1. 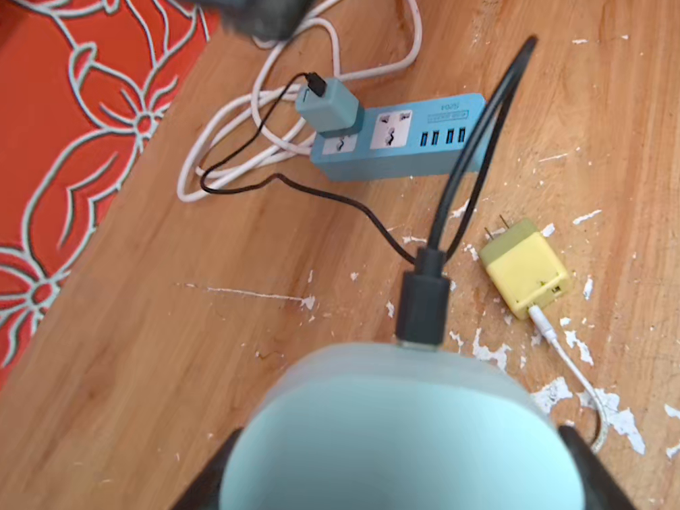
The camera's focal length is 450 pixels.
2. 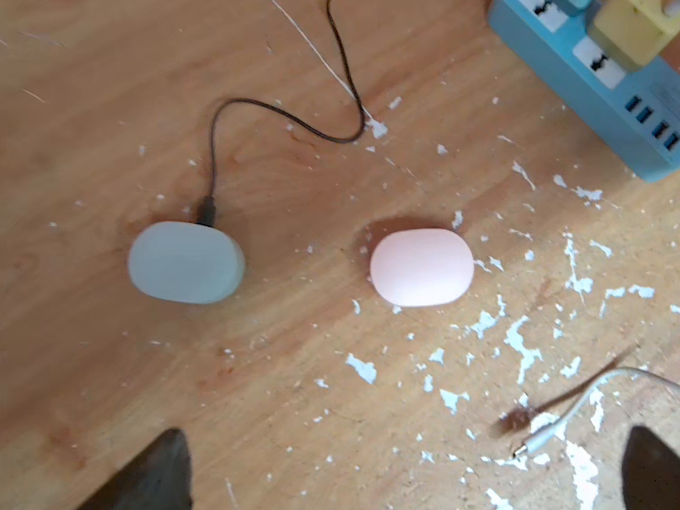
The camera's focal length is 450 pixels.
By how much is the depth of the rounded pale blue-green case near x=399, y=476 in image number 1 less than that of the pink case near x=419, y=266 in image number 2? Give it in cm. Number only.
18.7
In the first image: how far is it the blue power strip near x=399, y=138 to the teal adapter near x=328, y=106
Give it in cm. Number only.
6.1
